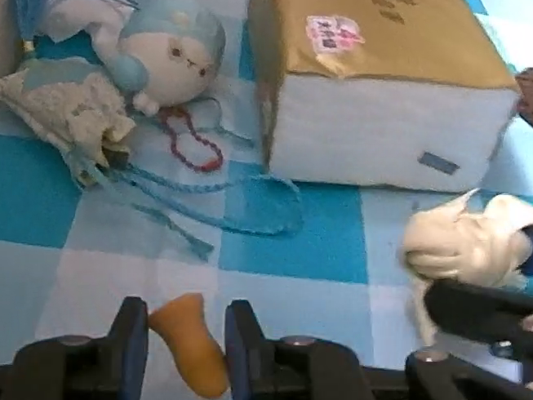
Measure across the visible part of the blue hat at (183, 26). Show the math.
Physical size: about 4.2 cm
Edges: (132, 12), (225, 38)
Size in pixels = sqrt((225 - 132)^2 + (38 - 12)^2) = 97 px
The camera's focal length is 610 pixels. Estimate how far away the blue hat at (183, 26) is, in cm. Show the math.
Depth = focal length * physical size / size in pixels = 610 * 4.2 / 97 = 26.4 cm
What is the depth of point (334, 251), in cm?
22.4
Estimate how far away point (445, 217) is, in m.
0.18
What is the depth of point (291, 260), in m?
0.22
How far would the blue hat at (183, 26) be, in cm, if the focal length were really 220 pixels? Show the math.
Depth = focal length * physical size / size in pixels = 220 * 4.2 / 97 = 9.5 cm
